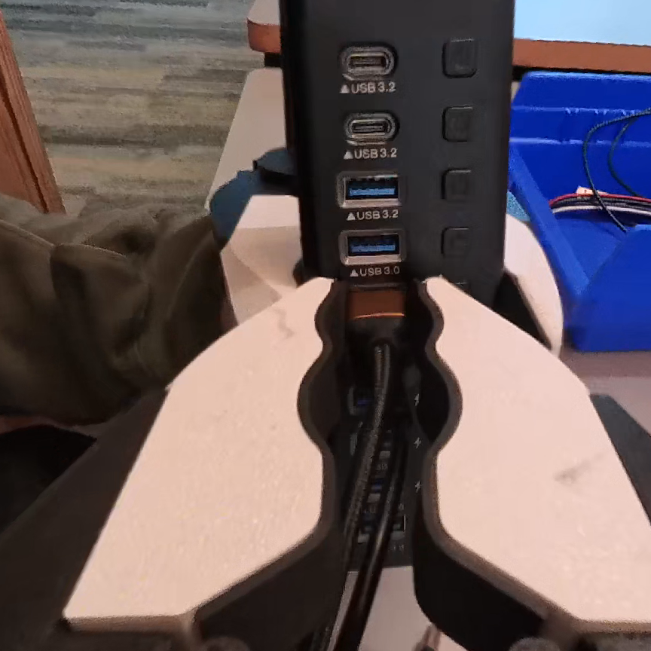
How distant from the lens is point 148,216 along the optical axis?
0.317 meters

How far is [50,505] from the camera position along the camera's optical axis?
0.079m

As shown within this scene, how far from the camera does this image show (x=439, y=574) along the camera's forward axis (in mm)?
71

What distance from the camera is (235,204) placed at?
0.685ft

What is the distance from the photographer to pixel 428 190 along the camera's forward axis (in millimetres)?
133

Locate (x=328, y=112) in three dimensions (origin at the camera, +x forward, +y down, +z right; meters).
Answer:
(0.126, -0.044, 0.001)

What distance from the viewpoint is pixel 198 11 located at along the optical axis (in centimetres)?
318.6

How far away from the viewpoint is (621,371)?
362 mm

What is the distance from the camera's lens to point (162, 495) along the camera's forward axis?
79 millimetres

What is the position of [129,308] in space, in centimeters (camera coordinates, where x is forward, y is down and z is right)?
(30.4, -0.8, -9.2)

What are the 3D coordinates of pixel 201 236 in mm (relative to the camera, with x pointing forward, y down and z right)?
(298, -43, -57)

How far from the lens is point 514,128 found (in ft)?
1.554
